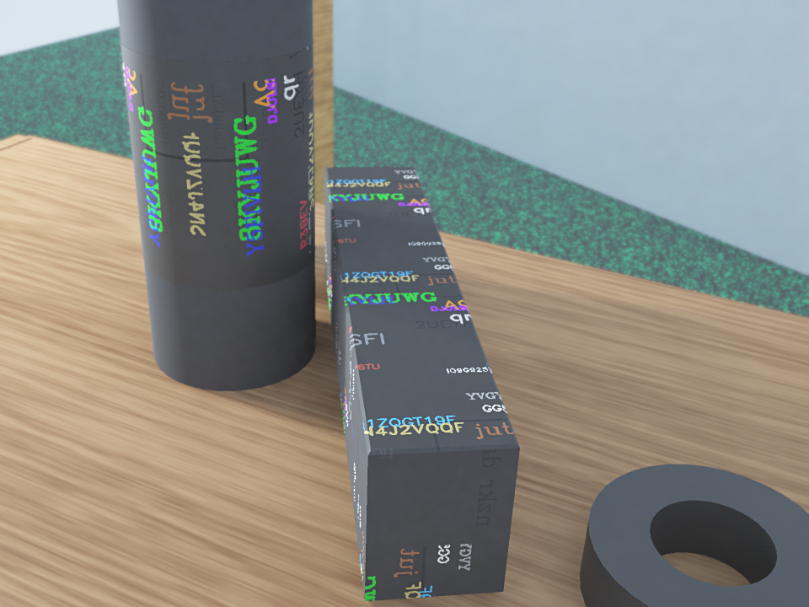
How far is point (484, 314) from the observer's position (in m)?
0.392

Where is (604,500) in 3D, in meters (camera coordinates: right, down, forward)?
(0.055, 0.054, 0.264)

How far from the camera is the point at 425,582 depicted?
252mm

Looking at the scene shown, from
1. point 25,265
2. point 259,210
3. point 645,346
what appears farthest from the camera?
point 25,265

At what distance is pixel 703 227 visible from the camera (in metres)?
3.609

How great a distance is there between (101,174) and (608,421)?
0.310 meters

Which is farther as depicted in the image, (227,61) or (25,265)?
(25,265)

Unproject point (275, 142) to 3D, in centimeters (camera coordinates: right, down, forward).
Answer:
(-4.0, -5.0, 30.1)

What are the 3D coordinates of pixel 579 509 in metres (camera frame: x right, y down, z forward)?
(0.052, 0.062, 0.289)

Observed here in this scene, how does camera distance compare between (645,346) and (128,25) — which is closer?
(128,25)

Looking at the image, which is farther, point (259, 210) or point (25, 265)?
point (25, 265)

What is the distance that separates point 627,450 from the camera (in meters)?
0.315

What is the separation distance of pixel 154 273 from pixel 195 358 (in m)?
0.032

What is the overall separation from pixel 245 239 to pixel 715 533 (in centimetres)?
16.7

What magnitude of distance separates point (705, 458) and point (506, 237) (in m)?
3.234

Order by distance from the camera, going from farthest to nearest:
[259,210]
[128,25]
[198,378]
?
[198,378]
[259,210]
[128,25]

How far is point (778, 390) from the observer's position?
0.350 metres

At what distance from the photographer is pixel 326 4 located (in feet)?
10.407

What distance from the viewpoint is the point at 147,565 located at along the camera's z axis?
0.861ft

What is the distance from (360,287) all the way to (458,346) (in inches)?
1.77

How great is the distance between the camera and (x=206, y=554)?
26.7cm

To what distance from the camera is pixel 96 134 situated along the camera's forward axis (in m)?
4.334
